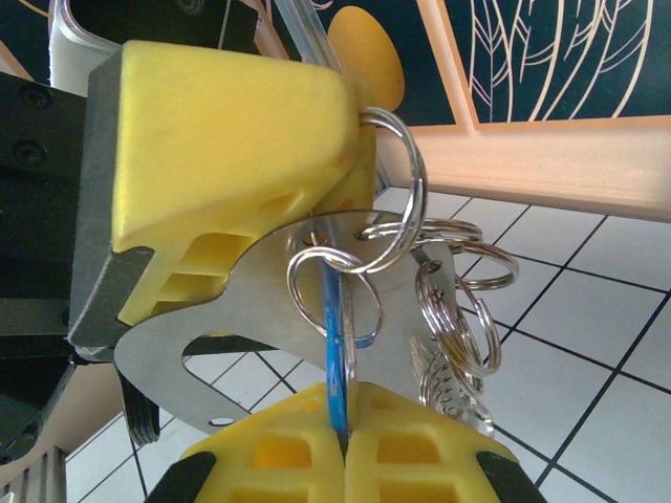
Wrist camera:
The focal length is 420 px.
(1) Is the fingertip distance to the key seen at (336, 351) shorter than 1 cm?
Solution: No
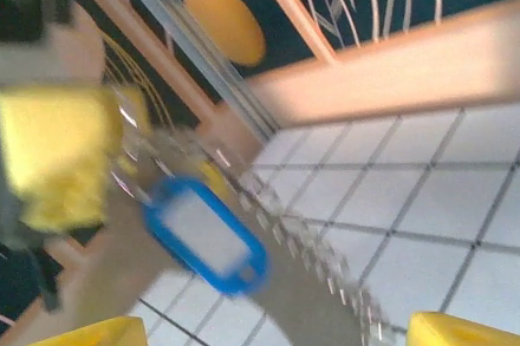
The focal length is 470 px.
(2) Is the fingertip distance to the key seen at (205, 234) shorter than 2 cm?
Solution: No
